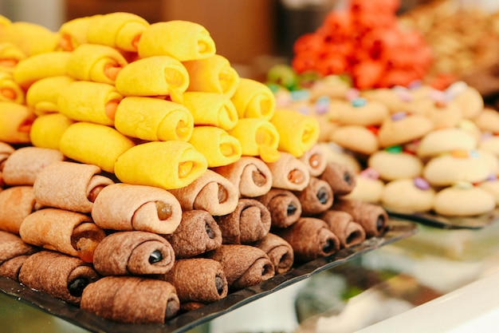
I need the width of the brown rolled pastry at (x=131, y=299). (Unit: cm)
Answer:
2.7cm.
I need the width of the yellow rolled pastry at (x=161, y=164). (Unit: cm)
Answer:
2.9cm.
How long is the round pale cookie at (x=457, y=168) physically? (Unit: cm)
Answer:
5.8cm.
